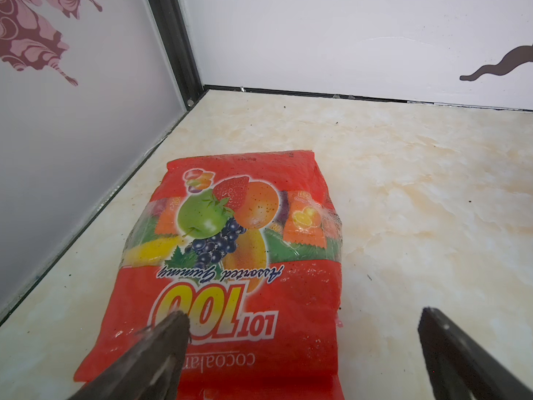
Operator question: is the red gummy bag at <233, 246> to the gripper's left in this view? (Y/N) Y
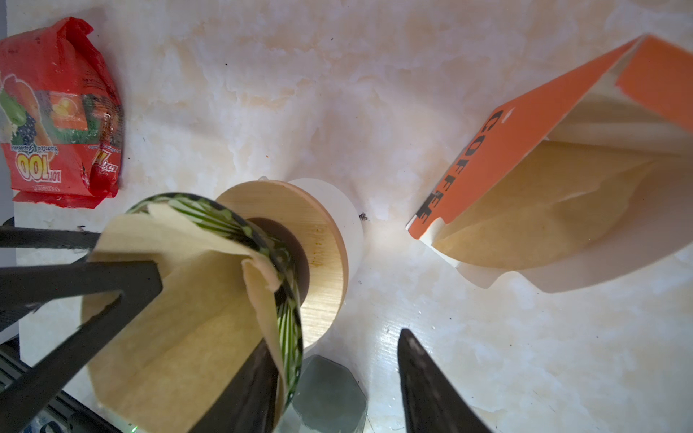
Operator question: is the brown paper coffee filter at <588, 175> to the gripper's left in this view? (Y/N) N
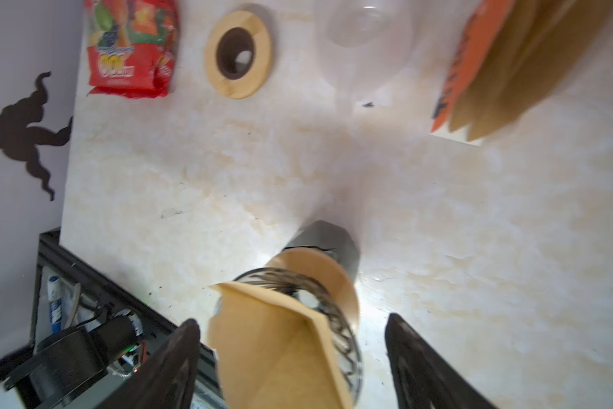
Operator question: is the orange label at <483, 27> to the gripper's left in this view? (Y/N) N
